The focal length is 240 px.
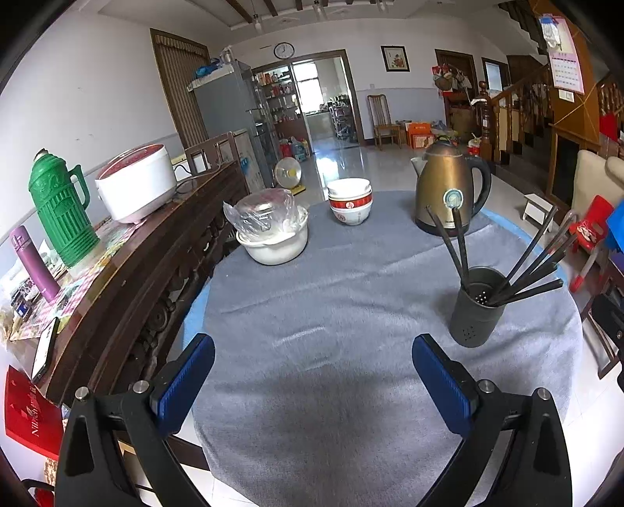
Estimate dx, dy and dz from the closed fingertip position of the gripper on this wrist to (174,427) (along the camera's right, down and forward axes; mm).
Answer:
(-48, 21, -70)

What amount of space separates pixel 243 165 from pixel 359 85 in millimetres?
3161

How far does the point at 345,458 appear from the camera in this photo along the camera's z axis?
222 millimetres

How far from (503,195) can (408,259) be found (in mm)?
2269

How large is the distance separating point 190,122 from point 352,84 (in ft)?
9.920

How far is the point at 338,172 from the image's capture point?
3.050 metres

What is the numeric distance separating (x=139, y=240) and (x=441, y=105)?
5269 mm

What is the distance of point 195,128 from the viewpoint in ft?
7.244

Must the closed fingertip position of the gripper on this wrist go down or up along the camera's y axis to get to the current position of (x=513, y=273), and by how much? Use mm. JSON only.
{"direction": "up", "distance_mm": 28}

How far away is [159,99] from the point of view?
1542mm

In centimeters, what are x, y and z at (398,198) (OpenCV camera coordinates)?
(28.5, -22.9, 72.4)

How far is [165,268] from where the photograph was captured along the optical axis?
18.13 inches

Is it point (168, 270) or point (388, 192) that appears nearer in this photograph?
point (168, 270)

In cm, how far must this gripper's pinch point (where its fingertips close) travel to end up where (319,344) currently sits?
25.8

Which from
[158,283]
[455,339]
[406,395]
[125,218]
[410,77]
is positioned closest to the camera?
[406,395]

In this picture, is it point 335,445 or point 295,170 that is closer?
point 335,445

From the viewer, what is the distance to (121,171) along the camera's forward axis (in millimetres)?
410

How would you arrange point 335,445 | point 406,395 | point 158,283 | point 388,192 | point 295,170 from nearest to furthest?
point 335,445 < point 406,395 < point 158,283 < point 388,192 < point 295,170

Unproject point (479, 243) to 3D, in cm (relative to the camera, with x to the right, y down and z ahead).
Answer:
(39.6, -5.7, 46.4)

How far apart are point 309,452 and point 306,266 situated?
389mm

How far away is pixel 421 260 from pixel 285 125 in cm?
436.8

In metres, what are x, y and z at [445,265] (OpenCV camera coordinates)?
(0.278, -0.006, 0.442)

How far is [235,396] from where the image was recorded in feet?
1.055

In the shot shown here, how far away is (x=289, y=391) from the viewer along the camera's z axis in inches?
12.43

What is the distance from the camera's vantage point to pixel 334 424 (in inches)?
10.36

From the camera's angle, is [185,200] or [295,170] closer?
[185,200]

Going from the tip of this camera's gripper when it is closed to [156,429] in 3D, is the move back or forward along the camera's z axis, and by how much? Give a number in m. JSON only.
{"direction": "back", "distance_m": 0.085}
